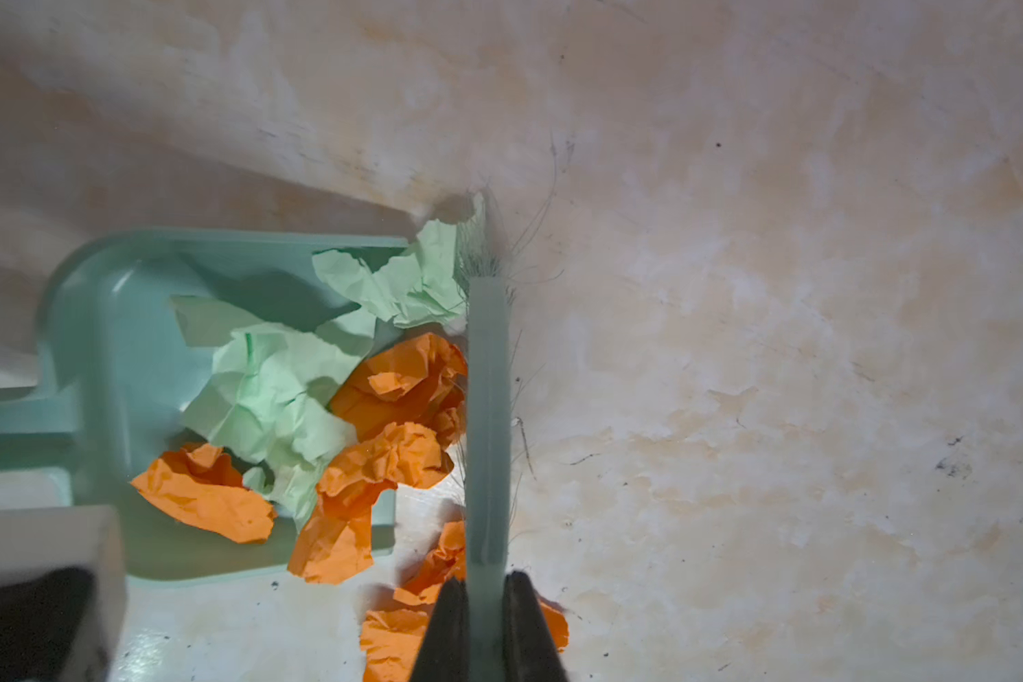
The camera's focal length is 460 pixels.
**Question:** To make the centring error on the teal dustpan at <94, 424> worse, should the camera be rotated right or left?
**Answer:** right

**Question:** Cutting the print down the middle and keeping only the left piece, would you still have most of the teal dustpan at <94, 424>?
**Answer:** yes

